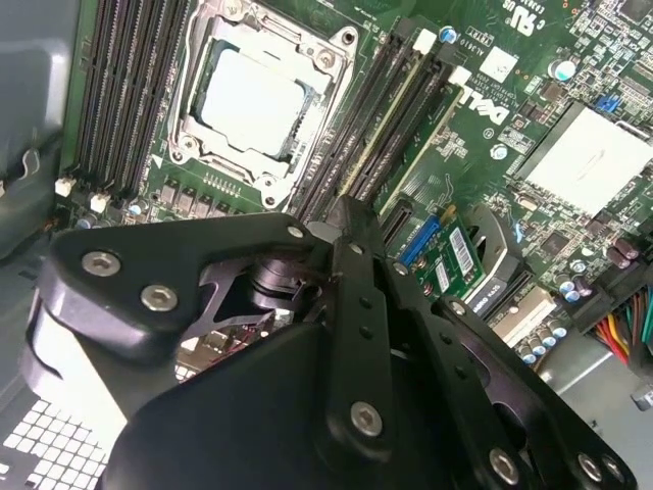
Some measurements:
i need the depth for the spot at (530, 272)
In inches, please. 9.0 in.
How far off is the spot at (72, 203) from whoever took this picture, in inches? 9.7 in.
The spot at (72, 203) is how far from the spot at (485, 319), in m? 0.266 m.
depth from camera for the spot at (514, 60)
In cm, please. 18.2 cm.
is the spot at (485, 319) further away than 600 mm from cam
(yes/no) No.
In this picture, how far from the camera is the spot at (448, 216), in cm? 21.3 cm.
